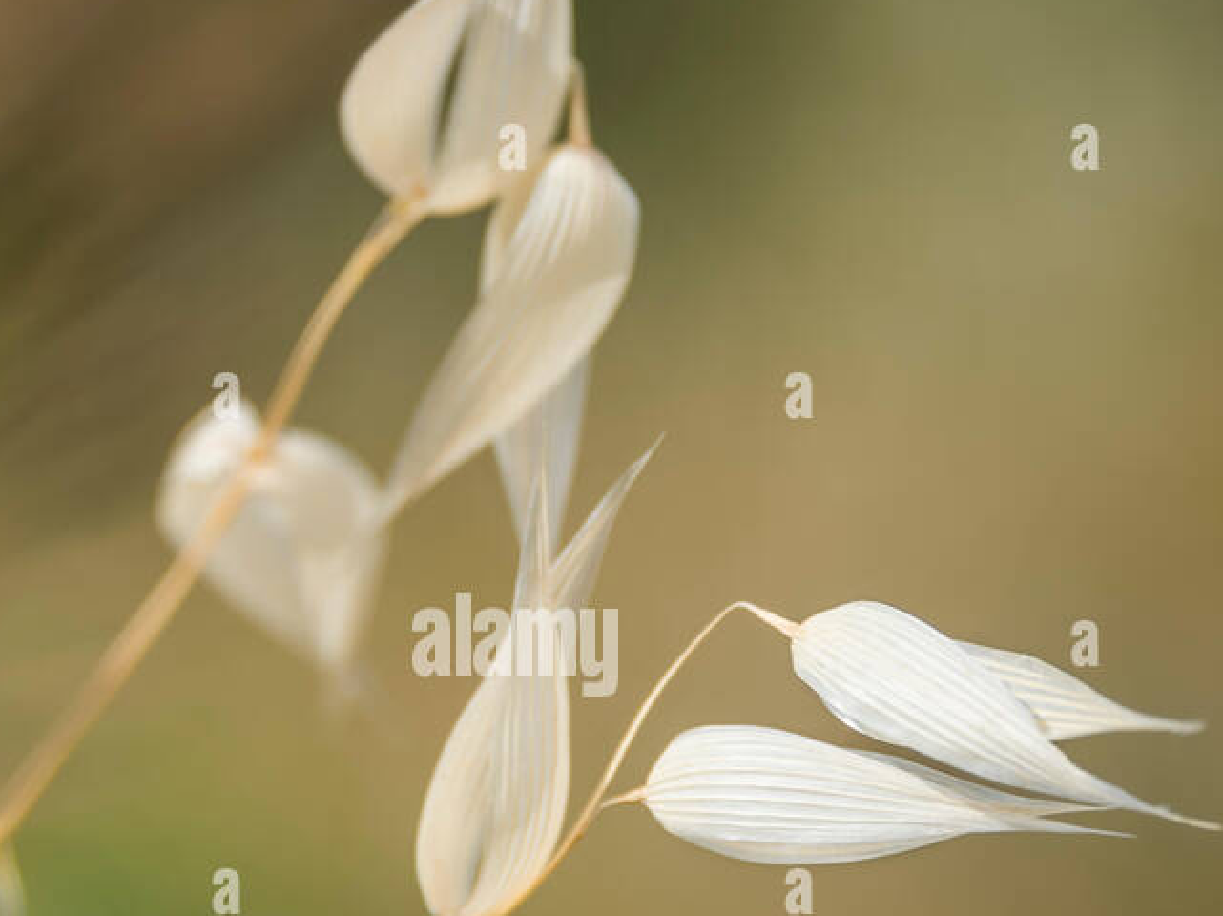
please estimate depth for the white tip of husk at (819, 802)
About 9.5 cm
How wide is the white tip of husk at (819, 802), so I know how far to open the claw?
About 0.5 cm
